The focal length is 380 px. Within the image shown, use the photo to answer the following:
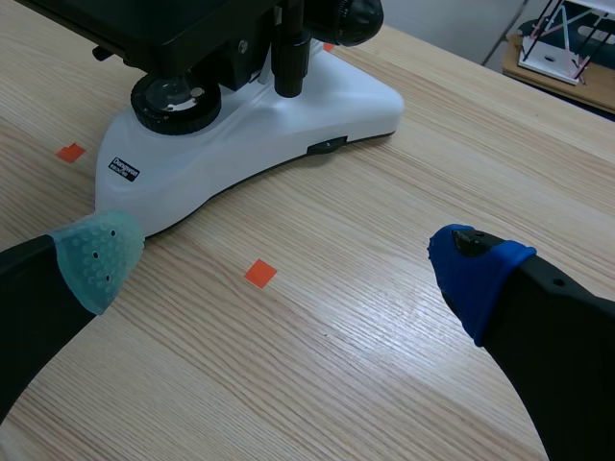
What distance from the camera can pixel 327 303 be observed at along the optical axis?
0.296m

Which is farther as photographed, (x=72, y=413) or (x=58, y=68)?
(x=58, y=68)

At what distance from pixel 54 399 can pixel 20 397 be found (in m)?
0.022

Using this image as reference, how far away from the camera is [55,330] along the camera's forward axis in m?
0.088

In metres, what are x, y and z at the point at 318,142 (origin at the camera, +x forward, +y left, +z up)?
(0.348, -0.004, 0.079)

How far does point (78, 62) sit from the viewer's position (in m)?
0.406

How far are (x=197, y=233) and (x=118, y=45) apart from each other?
0.576 ft

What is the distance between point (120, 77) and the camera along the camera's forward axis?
40.0 centimetres

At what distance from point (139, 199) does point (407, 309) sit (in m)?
0.220

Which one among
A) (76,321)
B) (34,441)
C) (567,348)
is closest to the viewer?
(567,348)

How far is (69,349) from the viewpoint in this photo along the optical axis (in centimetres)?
25.9

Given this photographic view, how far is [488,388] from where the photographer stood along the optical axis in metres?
0.276

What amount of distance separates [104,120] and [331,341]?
30.4cm

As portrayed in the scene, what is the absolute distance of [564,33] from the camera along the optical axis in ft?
3.247

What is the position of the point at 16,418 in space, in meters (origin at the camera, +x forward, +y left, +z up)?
(0.235, 0.188, -0.121)

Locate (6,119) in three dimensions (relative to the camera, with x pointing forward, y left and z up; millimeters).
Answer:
(356, 295, 105)

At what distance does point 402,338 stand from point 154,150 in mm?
233

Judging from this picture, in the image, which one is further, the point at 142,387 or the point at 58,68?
the point at 58,68

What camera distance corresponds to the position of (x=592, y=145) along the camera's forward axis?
42.4 cm

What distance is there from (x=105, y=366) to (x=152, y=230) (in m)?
0.101

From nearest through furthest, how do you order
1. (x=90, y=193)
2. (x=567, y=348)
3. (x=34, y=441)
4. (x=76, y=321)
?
(x=567, y=348), (x=76, y=321), (x=34, y=441), (x=90, y=193)

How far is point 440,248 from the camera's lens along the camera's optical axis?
0.367 feet

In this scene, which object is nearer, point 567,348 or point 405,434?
point 567,348
